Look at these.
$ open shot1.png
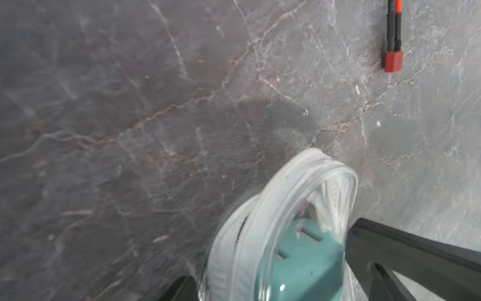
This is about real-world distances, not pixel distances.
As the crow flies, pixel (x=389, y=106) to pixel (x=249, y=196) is 11.0 cm.
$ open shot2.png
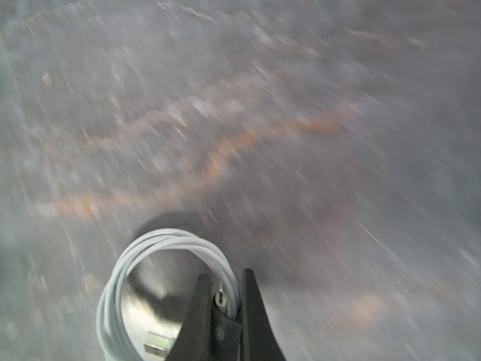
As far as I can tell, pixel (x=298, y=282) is 11.9 cm from the camera.
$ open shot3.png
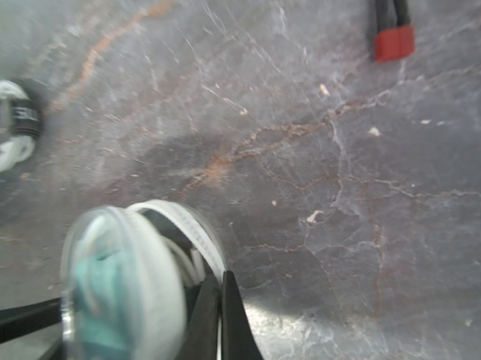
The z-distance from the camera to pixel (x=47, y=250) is 13.7 cm.
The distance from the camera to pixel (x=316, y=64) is 10.9 cm.
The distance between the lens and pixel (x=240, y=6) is 11.4 cm.
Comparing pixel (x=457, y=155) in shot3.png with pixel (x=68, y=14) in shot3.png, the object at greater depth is pixel (x=68, y=14) in shot3.png.
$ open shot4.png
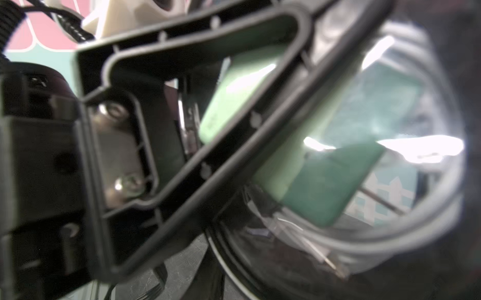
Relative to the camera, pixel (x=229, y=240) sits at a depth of 5.4 cm.
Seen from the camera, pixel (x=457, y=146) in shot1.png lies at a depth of 22.3 cm.
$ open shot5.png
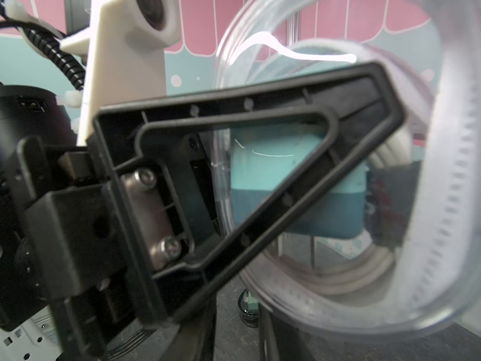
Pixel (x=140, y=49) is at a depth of 9.2 cm.
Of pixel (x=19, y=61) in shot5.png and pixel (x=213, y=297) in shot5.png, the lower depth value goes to pixel (x=213, y=297) in shot5.png.
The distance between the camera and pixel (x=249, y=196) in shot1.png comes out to 11.1 cm.
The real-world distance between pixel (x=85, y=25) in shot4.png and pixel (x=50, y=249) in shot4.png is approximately 10.9 cm.
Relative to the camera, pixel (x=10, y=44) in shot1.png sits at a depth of 7.1 cm.
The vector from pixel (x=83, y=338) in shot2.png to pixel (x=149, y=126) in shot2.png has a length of 11.4 cm.
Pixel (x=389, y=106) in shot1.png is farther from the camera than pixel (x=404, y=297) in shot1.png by 8.0 cm.
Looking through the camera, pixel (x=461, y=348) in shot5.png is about 44.3 cm away.
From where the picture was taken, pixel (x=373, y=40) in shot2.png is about 12.0 cm away.
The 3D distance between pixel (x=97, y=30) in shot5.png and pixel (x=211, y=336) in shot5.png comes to 12.1 cm.
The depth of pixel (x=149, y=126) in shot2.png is 10.5 cm.
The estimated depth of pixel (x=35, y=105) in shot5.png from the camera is 11.8 cm.
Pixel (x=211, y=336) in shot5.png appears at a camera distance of 7.8 cm.
